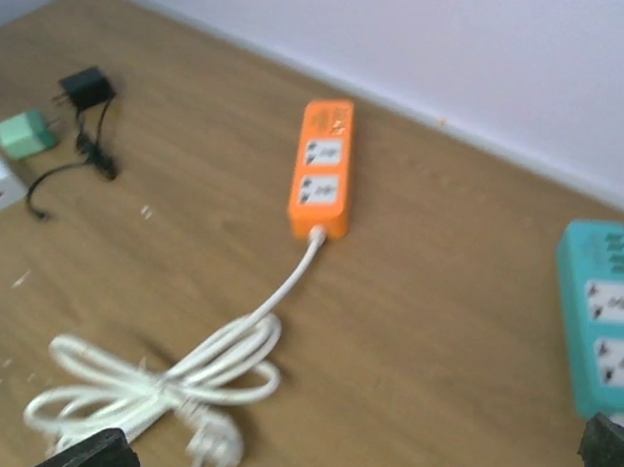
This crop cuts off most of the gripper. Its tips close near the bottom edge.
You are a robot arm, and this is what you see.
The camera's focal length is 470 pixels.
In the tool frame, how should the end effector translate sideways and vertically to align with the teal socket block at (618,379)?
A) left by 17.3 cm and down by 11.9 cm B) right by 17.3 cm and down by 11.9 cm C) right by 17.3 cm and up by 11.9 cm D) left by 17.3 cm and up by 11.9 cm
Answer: B
